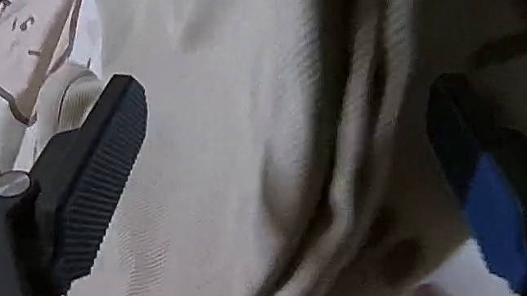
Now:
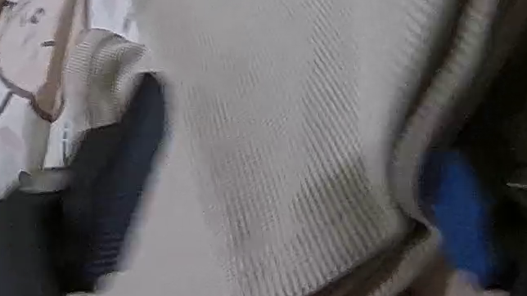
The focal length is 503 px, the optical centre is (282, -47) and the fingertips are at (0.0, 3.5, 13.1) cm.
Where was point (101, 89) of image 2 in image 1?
[69, 118]
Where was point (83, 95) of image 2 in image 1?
[51, 120]
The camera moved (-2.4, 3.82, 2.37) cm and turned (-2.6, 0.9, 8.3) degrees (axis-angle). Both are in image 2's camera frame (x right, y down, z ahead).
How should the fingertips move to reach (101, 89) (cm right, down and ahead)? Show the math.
Same point in image 1: (69, 118)
Lens distortion: too large to triangulate
Depth ≈ 30.8 cm
Right of the camera ≈ -11.9 cm
Down from the camera ≈ 9.0 cm
From the fingertips = (right, down, depth) - fingertips = (-11.9, 9.0, 30.8) - (0.0, 3.5, 13.1) = (-11.9, 5.5, 17.7) cm
Would the fingertips close on that exact spot? no
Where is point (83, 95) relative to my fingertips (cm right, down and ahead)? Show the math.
Same point in image 1: (51, 120)
Lens distortion: too large to triangulate
Depth ≈ 31.4 cm
Right of the camera ≈ -13.5 cm
Down from the camera ≈ 9.7 cm
From the fingertips = (right, down, depth) - fingertips = (-13.5, 9.7, 31.4) - (0.0, 3.5, 13.1) = (-13.5, 6.2, 18.3) cm
Would the fingertips close on that exact spot? no
